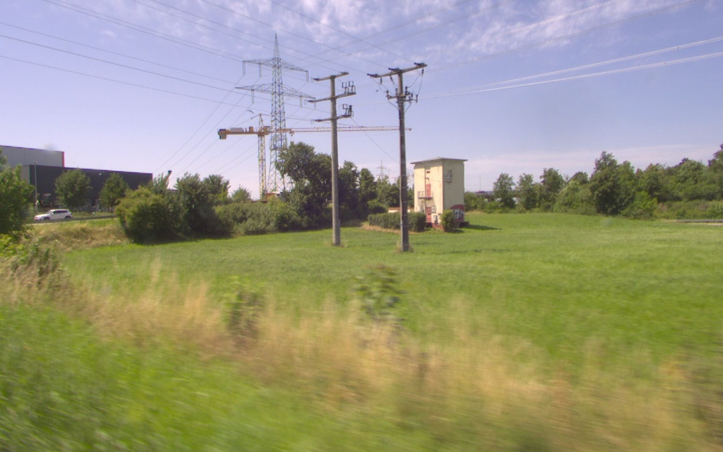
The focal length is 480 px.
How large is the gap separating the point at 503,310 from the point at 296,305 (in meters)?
6.38

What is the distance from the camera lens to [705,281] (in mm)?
18691

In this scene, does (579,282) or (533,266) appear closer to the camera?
(579,282)

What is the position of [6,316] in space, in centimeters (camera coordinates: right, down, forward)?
(-382, 94, 502)

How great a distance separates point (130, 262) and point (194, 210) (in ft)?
113

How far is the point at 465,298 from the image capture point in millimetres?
16276

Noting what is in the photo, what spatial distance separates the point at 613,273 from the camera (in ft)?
69.1

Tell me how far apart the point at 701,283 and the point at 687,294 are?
2.76 metres

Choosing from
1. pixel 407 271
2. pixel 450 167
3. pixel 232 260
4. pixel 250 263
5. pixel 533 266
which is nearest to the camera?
pixel 407 271

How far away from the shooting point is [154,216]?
5640 cm

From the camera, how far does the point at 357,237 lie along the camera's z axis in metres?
64.1

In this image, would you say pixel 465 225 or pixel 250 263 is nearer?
pixel 250 263

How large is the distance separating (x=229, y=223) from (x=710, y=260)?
5770cm

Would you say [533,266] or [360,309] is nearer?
[360,309]

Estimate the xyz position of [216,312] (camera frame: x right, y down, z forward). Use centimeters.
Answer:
(-456, 261, 1487)

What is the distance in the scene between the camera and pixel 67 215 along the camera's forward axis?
6178 cm

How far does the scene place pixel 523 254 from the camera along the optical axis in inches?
1294

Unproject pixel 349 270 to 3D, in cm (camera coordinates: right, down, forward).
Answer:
(-62, 208, 2323)

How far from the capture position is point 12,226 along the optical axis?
4009 centimetres

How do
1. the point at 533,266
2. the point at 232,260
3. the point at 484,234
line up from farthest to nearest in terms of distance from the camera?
1. the point at 484,234
2. the point at 232,260
3. the point at 533,266

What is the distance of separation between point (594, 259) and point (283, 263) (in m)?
17.8

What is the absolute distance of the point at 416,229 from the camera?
72.0 meters

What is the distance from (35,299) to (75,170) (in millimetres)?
81146
